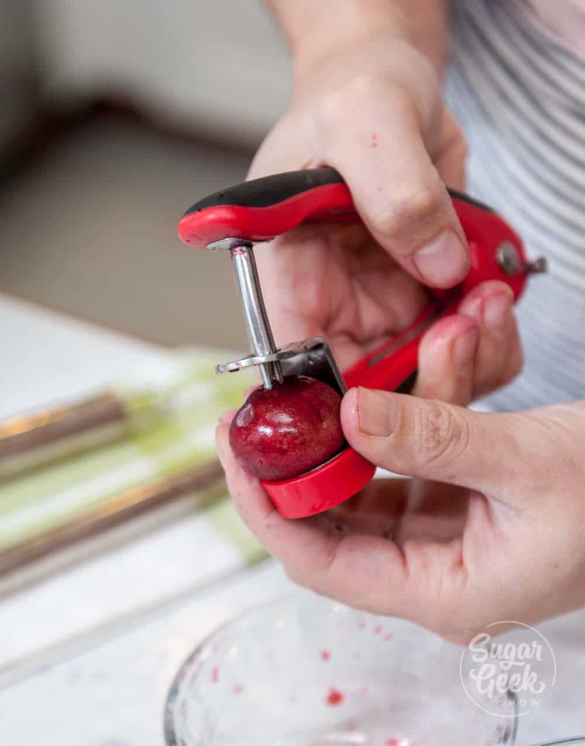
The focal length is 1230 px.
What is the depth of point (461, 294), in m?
0.352
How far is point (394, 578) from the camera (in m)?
0.295
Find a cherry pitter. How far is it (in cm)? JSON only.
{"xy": [316, 354], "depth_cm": 28.7}
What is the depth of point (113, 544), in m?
0.370
